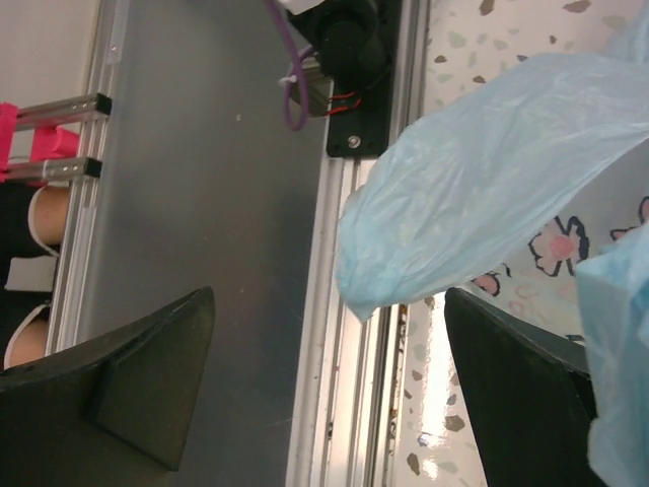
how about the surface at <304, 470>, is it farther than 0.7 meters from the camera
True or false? false
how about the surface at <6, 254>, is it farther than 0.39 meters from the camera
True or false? true
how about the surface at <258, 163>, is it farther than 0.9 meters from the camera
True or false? false
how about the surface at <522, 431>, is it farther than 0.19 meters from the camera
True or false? false
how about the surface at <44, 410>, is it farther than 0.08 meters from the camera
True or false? false
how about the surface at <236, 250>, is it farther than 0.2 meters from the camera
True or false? true
